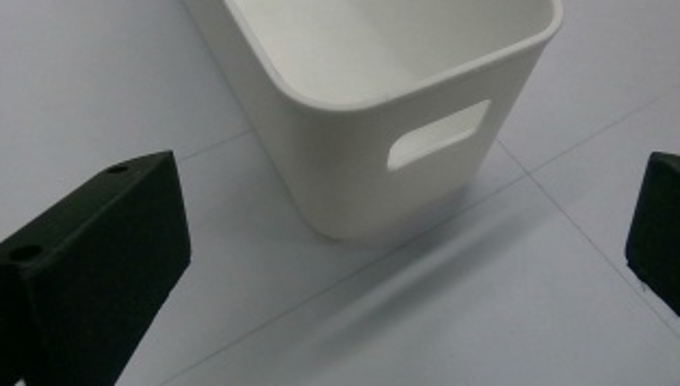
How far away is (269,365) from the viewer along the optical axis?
0.592ft

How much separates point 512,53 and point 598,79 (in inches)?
6.16

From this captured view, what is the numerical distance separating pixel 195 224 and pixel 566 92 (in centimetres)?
20.5

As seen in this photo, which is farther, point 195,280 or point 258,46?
point 195,280

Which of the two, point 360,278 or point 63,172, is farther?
point 63,172

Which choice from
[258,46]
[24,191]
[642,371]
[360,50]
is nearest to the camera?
[258,46]

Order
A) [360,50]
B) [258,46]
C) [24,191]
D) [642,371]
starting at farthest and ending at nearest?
[360,50], [24,191], [642,371], [258,46]

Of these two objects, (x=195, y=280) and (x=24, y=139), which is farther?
(x=24, y=139)

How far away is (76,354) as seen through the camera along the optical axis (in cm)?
6.6

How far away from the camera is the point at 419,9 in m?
0.225

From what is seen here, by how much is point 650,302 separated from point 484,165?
0.095m

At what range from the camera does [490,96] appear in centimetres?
15.2

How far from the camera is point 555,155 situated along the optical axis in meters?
0.230

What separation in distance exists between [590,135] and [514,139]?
0.041 m

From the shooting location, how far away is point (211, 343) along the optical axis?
0.609ft

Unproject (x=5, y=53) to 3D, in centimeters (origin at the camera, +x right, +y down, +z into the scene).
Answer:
(-18.1, -7.6, 27.2)

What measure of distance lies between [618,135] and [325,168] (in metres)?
0.174

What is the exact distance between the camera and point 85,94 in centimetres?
25.6

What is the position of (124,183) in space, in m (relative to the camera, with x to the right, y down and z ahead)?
(-0.035, -0.001, 0.079)

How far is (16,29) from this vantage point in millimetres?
283

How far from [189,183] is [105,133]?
5.5 cm

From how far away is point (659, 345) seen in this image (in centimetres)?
17.9

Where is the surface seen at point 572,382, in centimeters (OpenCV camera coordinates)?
(9.1, 7.4, 17.3)
